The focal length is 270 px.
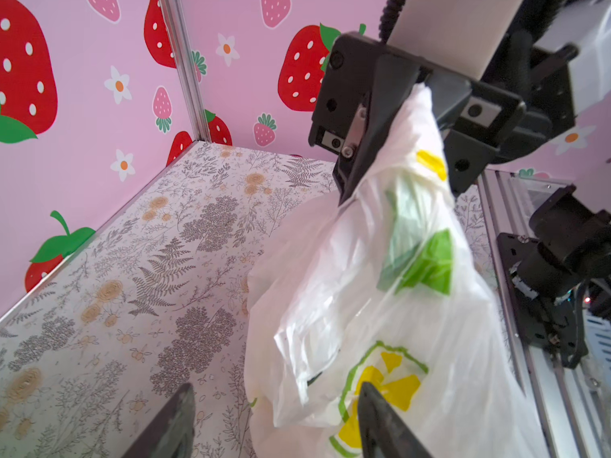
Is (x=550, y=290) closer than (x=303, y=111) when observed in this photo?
Yes

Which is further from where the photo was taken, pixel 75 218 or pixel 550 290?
pixel 75 218

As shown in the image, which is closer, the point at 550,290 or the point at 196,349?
the point at 196,349

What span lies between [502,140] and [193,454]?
38.2 cm

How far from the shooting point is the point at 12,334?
351mm

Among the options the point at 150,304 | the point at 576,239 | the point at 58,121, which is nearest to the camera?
the point at 576,239

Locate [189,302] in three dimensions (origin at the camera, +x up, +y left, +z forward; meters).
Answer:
(-0.109, 0.185, 0.403)

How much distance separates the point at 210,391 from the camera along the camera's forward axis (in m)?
0.320

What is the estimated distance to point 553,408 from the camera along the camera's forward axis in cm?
33.6

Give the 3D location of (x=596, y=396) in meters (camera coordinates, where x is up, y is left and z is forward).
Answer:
(-0.185, -0.340, 0.346)

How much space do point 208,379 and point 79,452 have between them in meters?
0.152

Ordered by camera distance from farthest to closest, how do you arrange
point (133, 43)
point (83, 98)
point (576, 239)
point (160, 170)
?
1. point (160, 170)
2. point (133, 43)
3. point (83, 98)
4. point (576, 239)

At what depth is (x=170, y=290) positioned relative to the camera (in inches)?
16.38

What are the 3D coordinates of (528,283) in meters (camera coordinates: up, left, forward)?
(-0.075, -0.321, 0.425)

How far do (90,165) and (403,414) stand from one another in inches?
24.94

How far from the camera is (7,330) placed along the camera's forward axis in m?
0.354

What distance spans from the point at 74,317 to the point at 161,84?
1.715ft

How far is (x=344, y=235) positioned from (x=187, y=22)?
0.759 meters

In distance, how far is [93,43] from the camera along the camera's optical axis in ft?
1.537

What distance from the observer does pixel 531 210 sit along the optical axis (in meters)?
0.572

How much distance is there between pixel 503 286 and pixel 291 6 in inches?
24.20

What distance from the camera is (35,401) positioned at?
29.7cm

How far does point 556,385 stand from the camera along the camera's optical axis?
360mm
